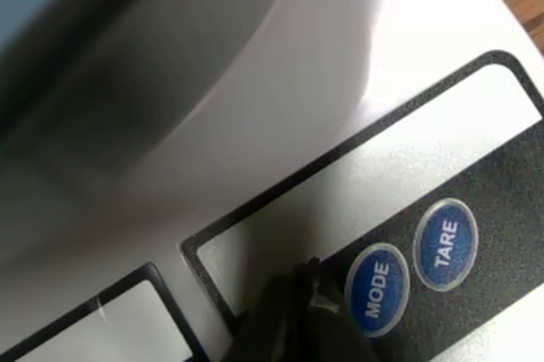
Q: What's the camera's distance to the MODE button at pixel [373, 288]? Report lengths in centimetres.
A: 9.9
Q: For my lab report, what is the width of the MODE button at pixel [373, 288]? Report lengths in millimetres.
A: 10
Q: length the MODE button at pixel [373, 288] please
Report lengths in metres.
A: 0.016
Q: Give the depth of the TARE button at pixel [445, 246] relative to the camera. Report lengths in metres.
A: 0.100
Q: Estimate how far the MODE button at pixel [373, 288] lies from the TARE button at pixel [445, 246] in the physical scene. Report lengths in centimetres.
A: 1.5
